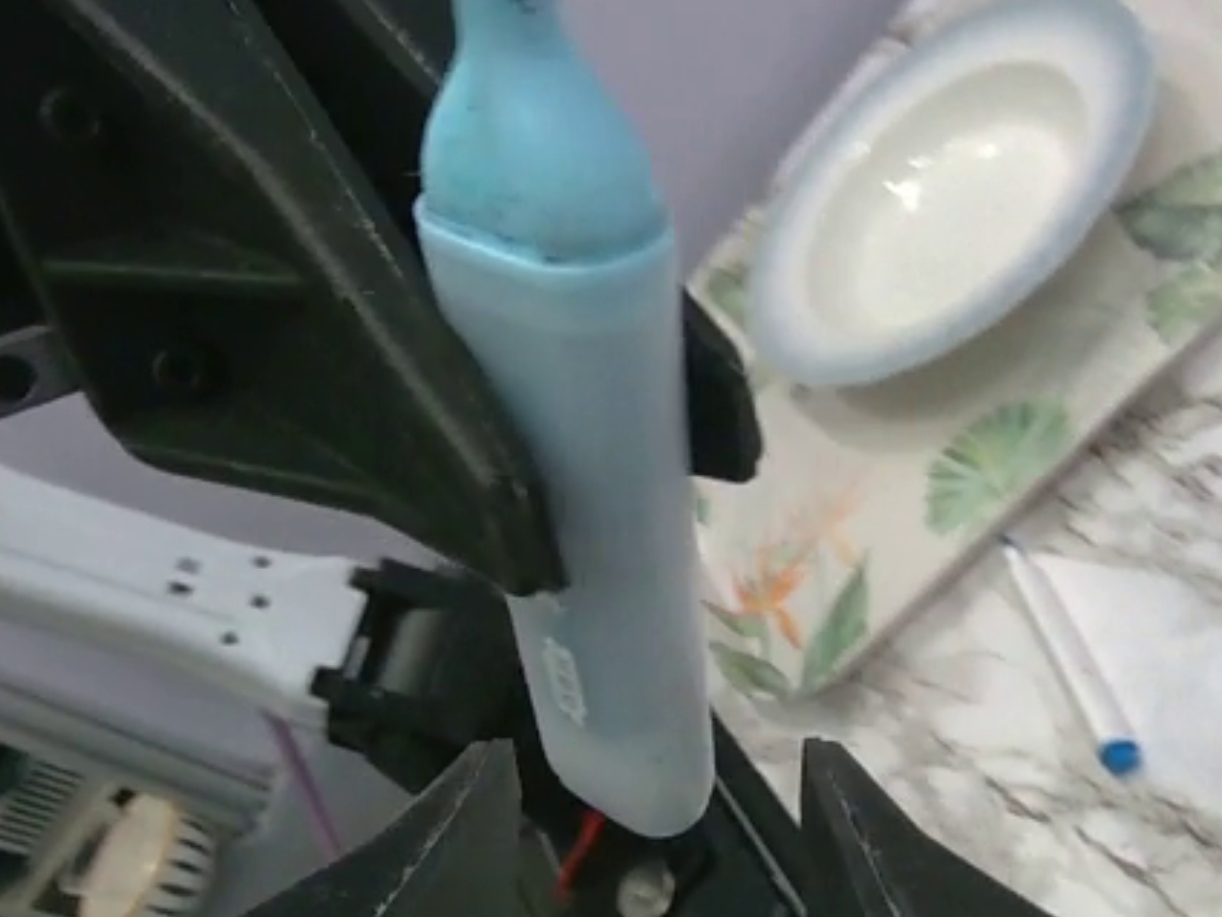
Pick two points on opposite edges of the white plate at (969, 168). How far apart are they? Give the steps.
Real size ≈ 20.5 cm
Edge pixels: (762, 356), (1137, 23)
Apparent size = √((1137 − 762)² + (356 − 23)²) = 502 px
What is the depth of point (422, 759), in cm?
46.0
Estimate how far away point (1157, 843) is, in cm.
35.1
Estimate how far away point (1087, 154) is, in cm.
45.6
